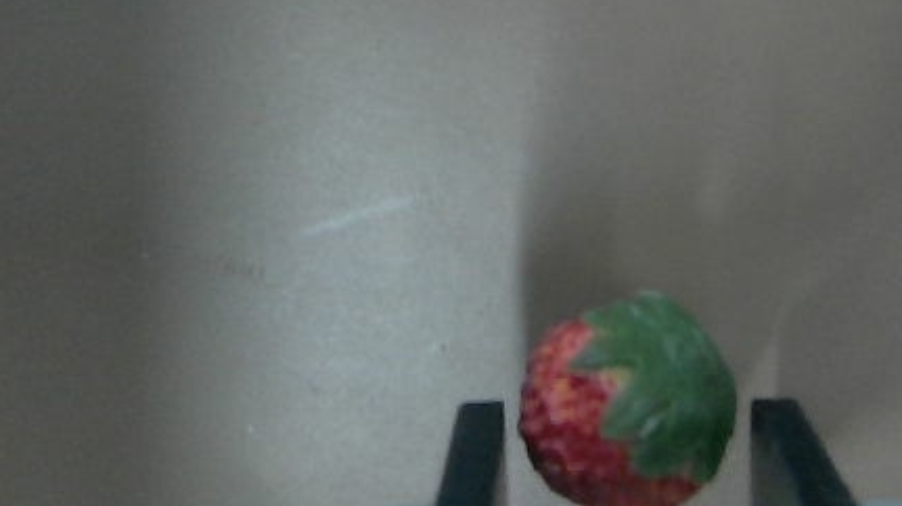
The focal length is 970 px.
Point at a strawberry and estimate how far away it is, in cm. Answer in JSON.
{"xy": [626, 419], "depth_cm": 13.8}
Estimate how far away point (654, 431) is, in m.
0.138
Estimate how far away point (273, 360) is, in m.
0.170
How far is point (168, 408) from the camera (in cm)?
17.3
